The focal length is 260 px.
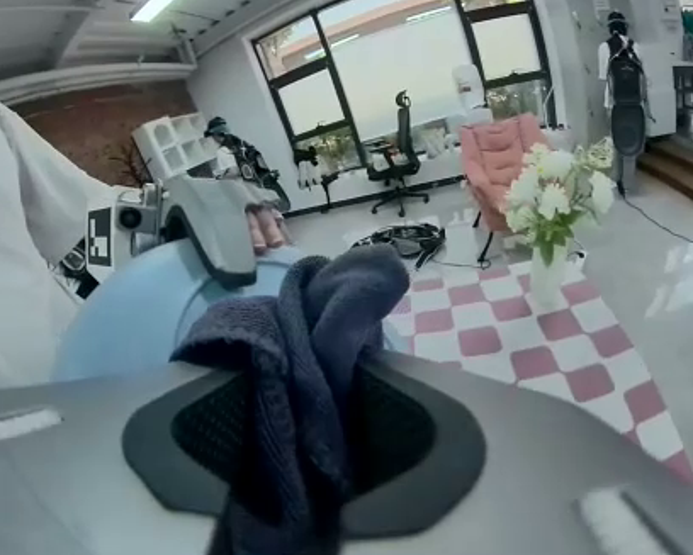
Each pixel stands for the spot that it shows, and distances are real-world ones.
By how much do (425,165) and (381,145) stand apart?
0.60 meters

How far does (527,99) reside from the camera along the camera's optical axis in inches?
93.17

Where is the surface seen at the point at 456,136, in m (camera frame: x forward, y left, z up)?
(2.817, -1.425, 1.682)

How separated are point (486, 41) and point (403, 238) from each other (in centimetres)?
256.2

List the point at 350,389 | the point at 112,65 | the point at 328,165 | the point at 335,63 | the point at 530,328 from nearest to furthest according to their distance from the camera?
the point at 350,389
the point at 530,328
the point at 112,65
the point at 335,63
the point at 328,165

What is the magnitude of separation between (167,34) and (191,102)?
3.571 ft

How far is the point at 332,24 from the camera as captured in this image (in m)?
2.19

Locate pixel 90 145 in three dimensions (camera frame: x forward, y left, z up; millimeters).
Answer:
(1615, 2597, 1222)

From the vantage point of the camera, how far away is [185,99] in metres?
2.66

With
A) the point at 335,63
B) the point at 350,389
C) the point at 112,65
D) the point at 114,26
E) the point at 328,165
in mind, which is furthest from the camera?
the point at 328,165

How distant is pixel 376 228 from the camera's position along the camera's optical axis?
9.264 feet

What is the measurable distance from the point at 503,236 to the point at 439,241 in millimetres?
519

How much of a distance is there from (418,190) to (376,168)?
2.405 feet

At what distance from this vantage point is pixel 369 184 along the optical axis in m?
3.25

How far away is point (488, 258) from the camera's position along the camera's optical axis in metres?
1.79

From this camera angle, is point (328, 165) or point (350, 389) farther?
point (328, 165)

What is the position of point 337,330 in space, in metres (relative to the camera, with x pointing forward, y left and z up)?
(0.093, 0.003, -0.019)

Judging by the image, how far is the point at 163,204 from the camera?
0.15 meters

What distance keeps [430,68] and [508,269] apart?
301.8cm

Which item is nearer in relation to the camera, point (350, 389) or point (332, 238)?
point (350, 389)

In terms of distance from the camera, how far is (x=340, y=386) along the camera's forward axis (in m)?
0.10

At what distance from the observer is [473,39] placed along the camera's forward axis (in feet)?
6.75

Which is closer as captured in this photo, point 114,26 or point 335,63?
point 114,26
